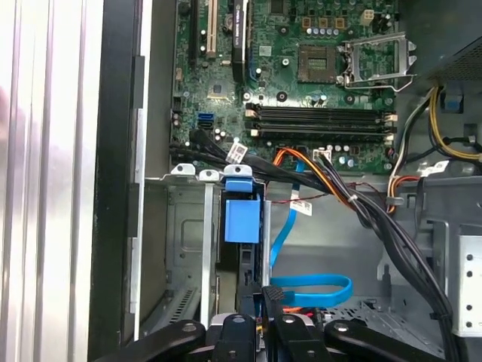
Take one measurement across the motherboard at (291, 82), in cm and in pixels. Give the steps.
Actual size ≈ 23.3 cm
Opposite edges: (174, 78), (392, 87)
Size in pixels = sqrt((392 - 174)^2 + (87 - 78)^2) = 218 px
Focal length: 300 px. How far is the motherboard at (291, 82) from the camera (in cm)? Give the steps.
Depth = focal length * actual size / size in pixels = 300 * 23.3 / 218 = 32.1 cm
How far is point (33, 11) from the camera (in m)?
0.35
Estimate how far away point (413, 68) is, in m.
0.30
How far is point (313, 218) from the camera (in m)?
0.34
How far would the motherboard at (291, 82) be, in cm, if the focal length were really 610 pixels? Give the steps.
Depth = focal length * actual size / size in pixels = 610 * 23.3 / 218 = 65.2 cm
